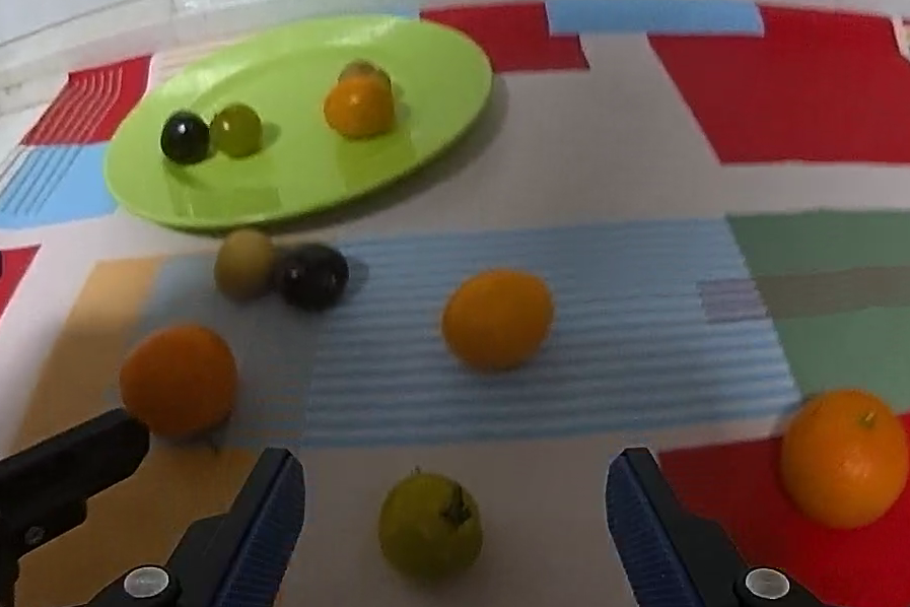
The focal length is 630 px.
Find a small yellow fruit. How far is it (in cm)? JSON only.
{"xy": [431, 534], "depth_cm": 14.7}
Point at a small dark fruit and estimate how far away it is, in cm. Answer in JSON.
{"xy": [312, 273], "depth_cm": 22.0}
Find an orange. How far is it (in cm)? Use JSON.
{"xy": [842, 470], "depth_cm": 13.9}
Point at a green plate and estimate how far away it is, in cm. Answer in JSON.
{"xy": [279, 71], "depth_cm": 36.9}
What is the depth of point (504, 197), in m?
0.271
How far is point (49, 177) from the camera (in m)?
0.332
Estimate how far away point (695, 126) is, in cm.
30.1
